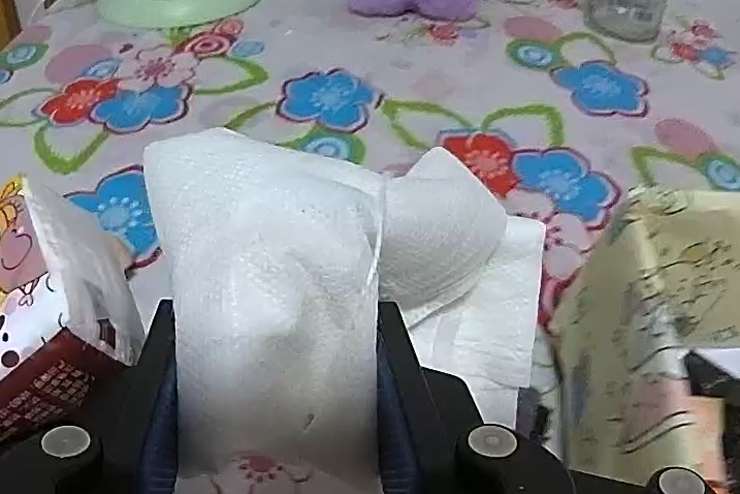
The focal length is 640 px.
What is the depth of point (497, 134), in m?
0.410
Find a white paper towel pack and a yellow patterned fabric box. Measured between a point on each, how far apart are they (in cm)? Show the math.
White paper towel pack: at (284, 247), depth ≈ 9.5 cm
Yellow patterned fabric box: at (680, 266), depth ≈ 21.7 cm
Difference across the image ≈ 16.4 cm
Depth difference = 21.7 - 9.5 = 12.2 cm
Distance = √(difference across the image² + depth difference²) = √(16.4² + 12.2²) = 20.4 cm
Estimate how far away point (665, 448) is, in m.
0.135
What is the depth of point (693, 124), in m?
0.410
